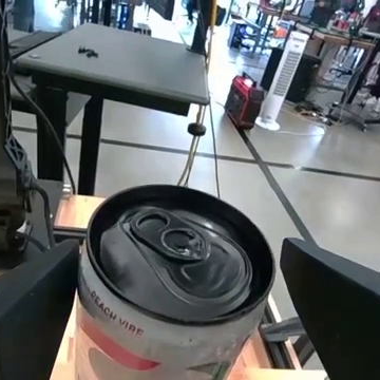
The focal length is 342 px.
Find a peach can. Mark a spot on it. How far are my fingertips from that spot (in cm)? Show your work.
Where the fingertips would meet: pixel (185, 250), depth ≈ 10.9 cm
Peach can: pixel (171, 285), depth ≈ 8.9 cm
Forward = object depth - fingertip depth = 8.9 - 10.9 = -2.0 cm
Right of the fingertips ≈ -0.5 cm
Down from the fingertips ≈ 0.6 cm
Distance = √(forward² + right² + down²) = √((-2.0)² + (-0.5)² + 0.6²) = 2.1 cm
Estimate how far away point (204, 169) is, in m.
2.553
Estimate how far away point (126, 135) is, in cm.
279.1
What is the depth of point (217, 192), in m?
2.319
